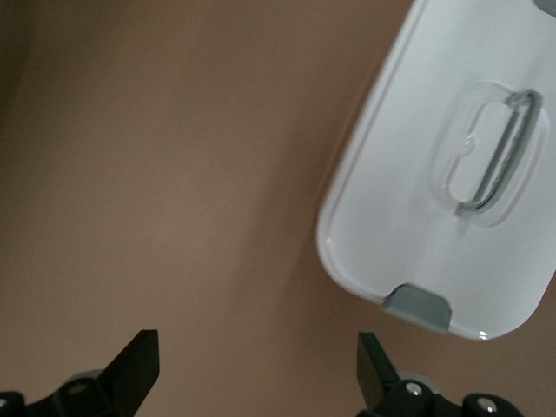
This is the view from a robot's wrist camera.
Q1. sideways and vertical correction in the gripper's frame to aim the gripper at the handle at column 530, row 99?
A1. right by 24.1 centimetres / up by 15.3 centimetres

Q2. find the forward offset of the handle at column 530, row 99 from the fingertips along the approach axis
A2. 15.9 centimetres

